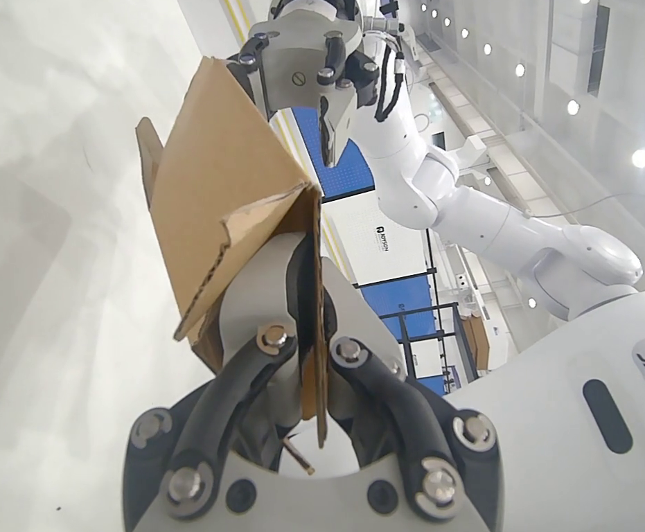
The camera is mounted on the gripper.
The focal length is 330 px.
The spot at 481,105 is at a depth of 6.0 meters.
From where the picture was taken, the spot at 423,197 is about 0.5 meters away.
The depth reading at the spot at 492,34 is 5.4 meters.
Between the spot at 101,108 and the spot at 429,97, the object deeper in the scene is the spot at 429,97.
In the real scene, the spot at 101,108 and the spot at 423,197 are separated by 0.4 meters, point to point.
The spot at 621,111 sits 3.8 meters from the camera.
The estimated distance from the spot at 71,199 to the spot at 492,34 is 7.2 meters.
